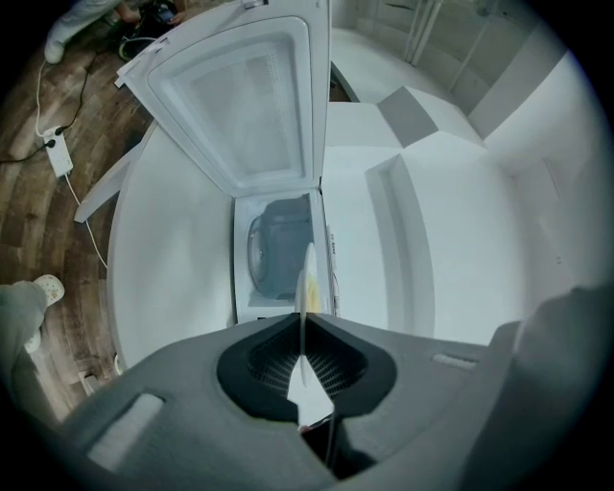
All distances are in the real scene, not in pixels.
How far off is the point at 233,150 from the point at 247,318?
36.9 centimetres

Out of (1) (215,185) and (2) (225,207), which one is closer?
(1) (215,185)

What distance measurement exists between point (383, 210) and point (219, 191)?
763 mm

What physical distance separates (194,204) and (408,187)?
845 millimetres

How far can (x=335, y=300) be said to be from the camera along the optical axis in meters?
0.329

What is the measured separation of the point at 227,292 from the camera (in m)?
0.340

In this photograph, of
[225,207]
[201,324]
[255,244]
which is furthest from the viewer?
[255,244]

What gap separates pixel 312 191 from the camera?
0.369 m

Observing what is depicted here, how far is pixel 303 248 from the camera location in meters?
0.613

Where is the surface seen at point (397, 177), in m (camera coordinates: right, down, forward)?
(0.511, -0.366, 0.682)

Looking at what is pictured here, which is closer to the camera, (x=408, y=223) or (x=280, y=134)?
(x=280, y=134)

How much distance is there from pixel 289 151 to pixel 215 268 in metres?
0.298

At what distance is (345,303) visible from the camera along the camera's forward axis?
650 millimetres

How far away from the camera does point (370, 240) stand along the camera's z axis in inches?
27.60

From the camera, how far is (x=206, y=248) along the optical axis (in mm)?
279

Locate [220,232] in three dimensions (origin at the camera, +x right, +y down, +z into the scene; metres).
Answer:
(-0.213, -0.028, 0.331)

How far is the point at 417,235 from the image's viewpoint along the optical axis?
589mm
